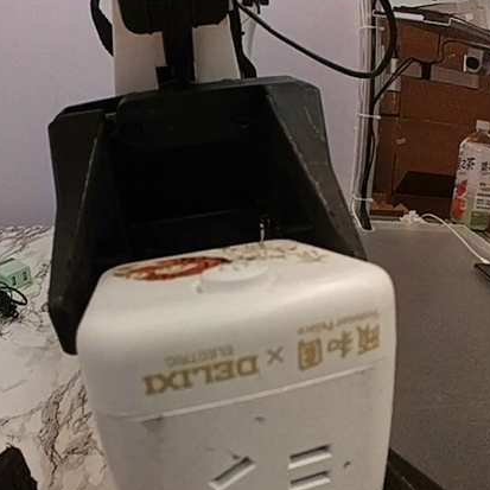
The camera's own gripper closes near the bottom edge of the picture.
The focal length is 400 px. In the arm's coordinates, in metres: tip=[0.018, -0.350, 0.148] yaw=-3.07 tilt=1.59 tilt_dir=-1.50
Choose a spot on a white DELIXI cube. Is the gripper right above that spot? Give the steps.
White DELIXI cube: pixel (236, 363)
Going straight down, the gripper lands at: (193, 473)
Error right in the picture: about 0.007 m
Error up in the picture: about -0.017 m, ignoring height (the point only appears above the landing spot because of the viewpoint)
Picture right, in the arm's axes = (cos(yaw), sin(yaw)) = (cos(-3.07), sin(-3.07)) = (-0.997, -0.072)
Picture up, in the arm's axes = (-sin(yaw), cos(yaw)) = (0.072, -0.997)
Move = error right * picture right + error up * picture up = 0.007 * (-0.997, -0.072) + (-0.017) * (0.072, -0.997) = (-0.008, 0.016) m
Target = tip + move = (0.018, -0.350) + (-0.008, 0.016) = (0.010, -0.334) m
Length of the move = sqrt((-0.008)^2 + 0.016^2) = 0.018 m
Lined up (within 0.02 m)? 0.018 < 0.02, so yes
